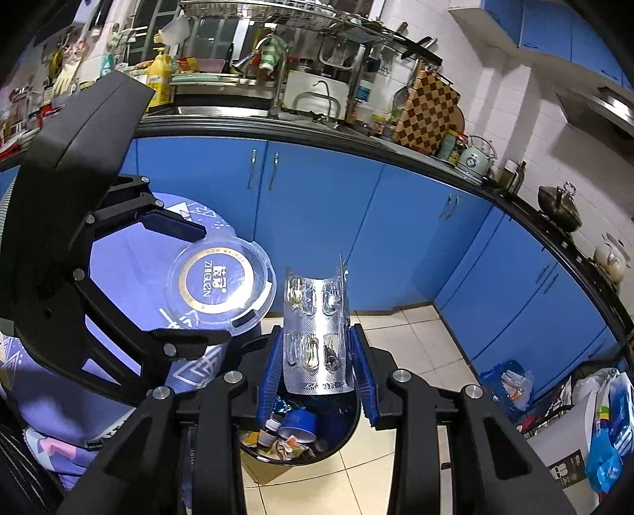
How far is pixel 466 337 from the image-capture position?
1123mm

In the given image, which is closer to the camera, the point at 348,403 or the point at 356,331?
the point at 356,331

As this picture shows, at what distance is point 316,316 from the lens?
0.139m

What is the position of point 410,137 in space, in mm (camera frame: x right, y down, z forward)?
(479, -669, 1046)

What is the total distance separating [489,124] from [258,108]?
1.442 m

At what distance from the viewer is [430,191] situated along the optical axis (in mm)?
809

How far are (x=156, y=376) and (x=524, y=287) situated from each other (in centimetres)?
124.1

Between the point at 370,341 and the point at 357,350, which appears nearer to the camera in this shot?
the point at 357,350

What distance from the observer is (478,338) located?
3.411 ft

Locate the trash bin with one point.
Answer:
[340,432]

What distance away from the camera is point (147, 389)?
8.5 cm

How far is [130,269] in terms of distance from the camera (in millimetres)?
318

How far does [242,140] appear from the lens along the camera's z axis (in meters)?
0.553

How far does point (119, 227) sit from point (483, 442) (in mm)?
209

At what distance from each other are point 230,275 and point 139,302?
229mm

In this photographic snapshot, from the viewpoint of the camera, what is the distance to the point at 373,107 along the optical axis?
1.009m

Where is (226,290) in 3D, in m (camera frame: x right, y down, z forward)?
(-0.063, 0.015, 0.160)

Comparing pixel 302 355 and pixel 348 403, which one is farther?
pixel 348 403
